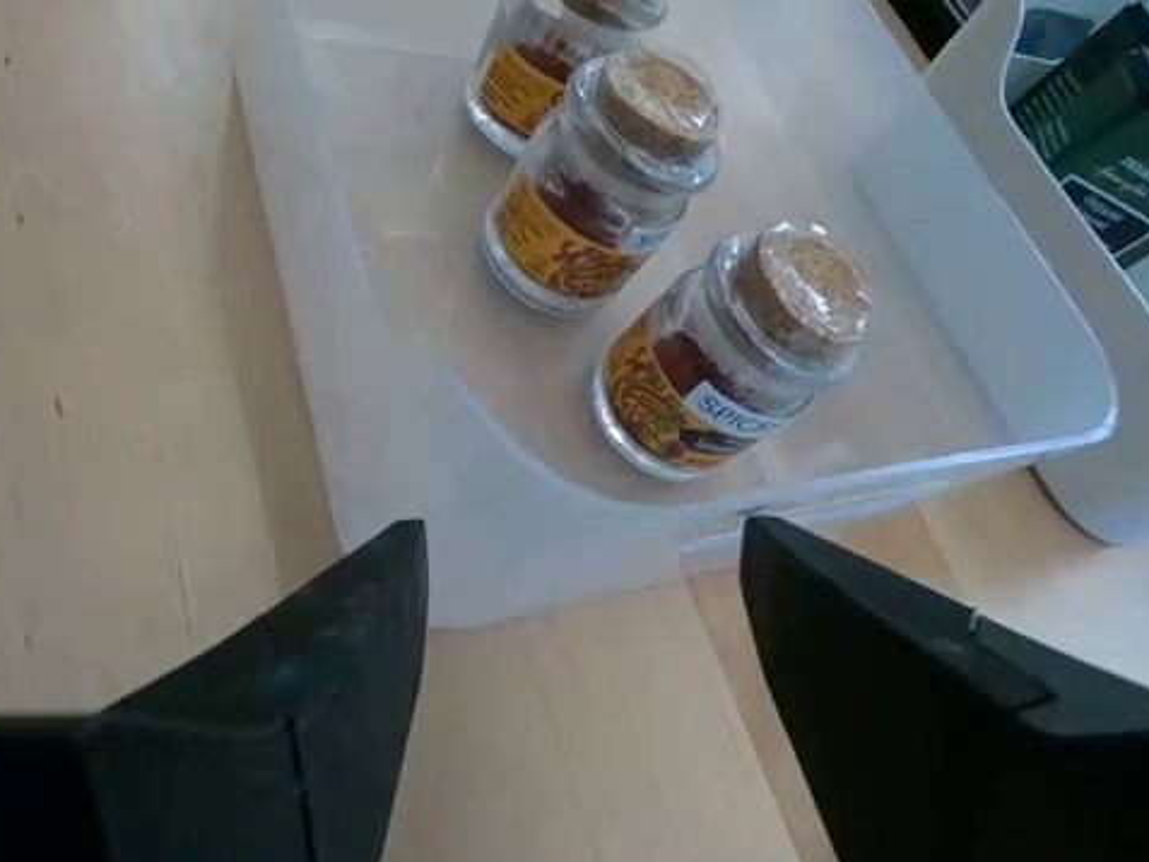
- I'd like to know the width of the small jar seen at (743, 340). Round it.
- 0.04 m, roughly.
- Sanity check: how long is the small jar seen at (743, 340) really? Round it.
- close to 0.07 m
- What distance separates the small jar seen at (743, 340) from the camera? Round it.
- Maybe 0.16 m.
